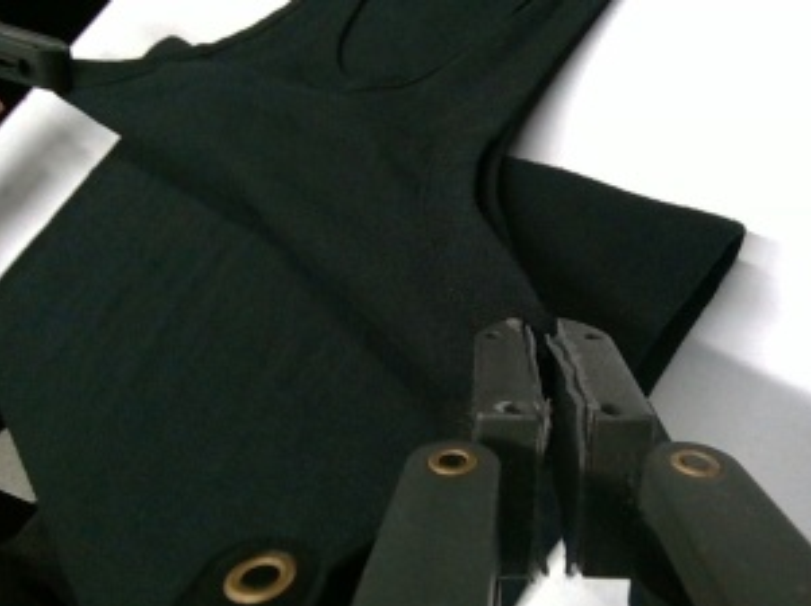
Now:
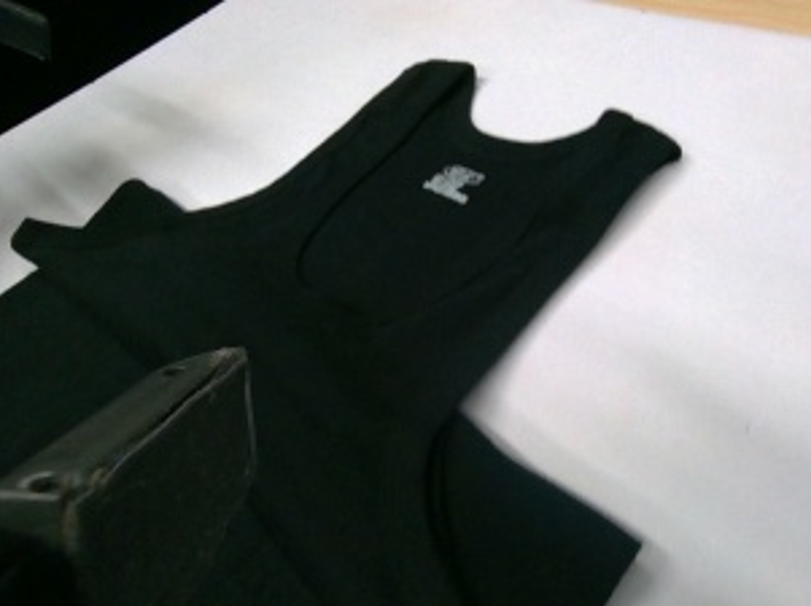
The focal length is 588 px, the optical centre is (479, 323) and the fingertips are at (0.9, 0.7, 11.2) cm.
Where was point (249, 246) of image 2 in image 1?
[284, 53]
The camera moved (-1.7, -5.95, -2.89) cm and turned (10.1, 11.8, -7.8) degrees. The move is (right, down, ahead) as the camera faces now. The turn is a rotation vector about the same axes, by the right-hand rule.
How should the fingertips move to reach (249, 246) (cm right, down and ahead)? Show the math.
In image 1: (284, 53)
Lens distortion: small
Without the rotation = (284, 53) rotated by (-10.1, -11.8, 7.8) degrees = (191, 121)
Shift in y = 121 - 246 = -125 px
Pixels from centre = 121 - 323 = -202 px
Depth = (focal length * move down - pixels from centre * move ahead) / shift = (588 * (-5.95) - (-202) * (-2.89)) / (-125) = (-3498.6 - 583.78) / (-125) = -4082.38 / (-125) = 32.7 cm
Right of the camera = (x - centre x) * depth / focal length = (249 - 479) * 32.7 / 588 = -12.8 cm
Down from the camera = (y - centre y) * depth / focal length = (246 - 323) * 32.7 / 588 = -4.3 cm
From the fingertips = (right, down, depth) - fingertips = (-12.8, -4.3, 32.7) - (0.9, 0.7, 11.2) = (-13.7, -5.0, 21.5) cm
Between the fingers? no
